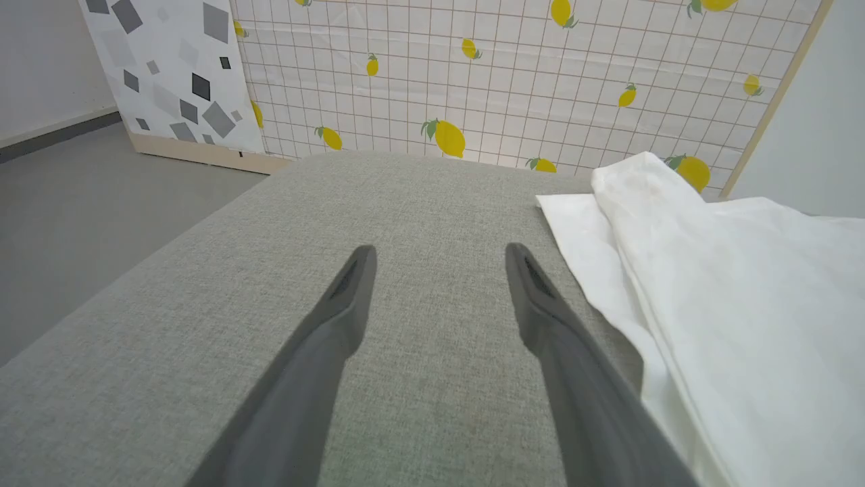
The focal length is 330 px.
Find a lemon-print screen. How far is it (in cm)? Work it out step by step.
Location: (507, 81)
Endpoints: (250, 98), (780, 98)
Size in the image = 780 - 250 = 530 px
Physical size ≈ 127.8 cm
Distance from the camera = focal length * physical size / size in the image = 330 * 127.8 / 530 = 79.6 cm
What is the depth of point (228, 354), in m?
0.161
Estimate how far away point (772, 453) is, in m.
0.122
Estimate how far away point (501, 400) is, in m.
0.148
